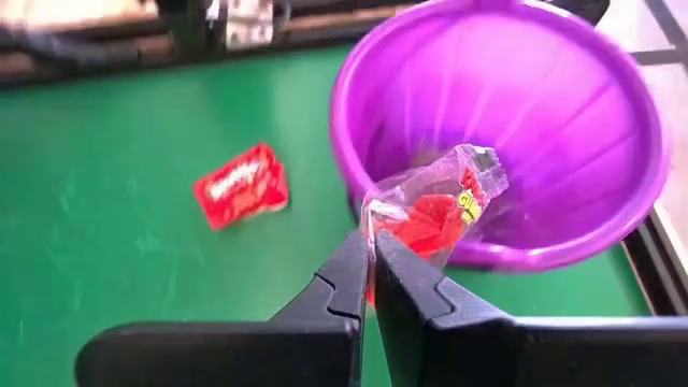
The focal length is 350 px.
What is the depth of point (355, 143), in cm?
20.4
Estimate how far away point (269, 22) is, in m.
0.37
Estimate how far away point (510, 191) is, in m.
0.28
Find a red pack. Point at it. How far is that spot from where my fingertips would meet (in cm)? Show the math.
Where the fingertips would meet: pixel (376, 250), depth ≈ 10.9 cm
Red pack: pixel (242, 191), depth ≈ 30.6 cm
Ahead = object depth - fingertip depth = 30.6 - 10.9 = 19.7 cm
Right of the fingertips ≈ -9.8 cm
Down from the fingertips ≈ -1.8 cm
Distance = √(ahead² + right² + down²) = √(19.7² + (-9.8)² + (-1.8)²) = 22.1 cm
